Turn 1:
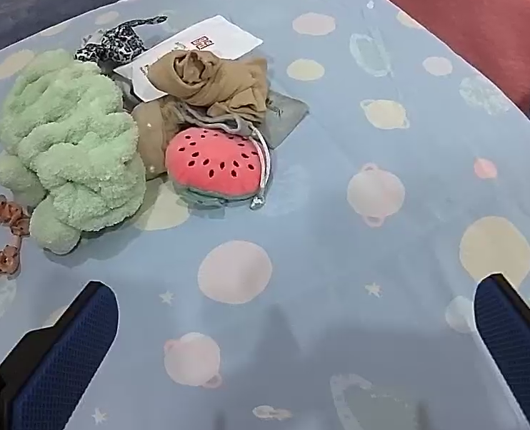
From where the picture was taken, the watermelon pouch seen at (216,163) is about 29.4 centimetres away.
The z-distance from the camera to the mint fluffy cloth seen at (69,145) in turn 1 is 25.8 centimetres.
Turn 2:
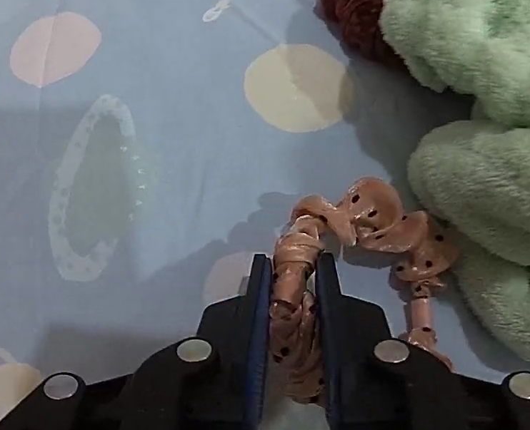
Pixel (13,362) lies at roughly 12.2 centimetres from the camera.
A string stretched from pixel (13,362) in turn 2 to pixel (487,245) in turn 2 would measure 15.3 centimetres.
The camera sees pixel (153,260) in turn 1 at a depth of 29.1 centimetres.
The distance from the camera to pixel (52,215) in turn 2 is 14.4 centimetres.
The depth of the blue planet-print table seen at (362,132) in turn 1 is 33.3 centimetres.
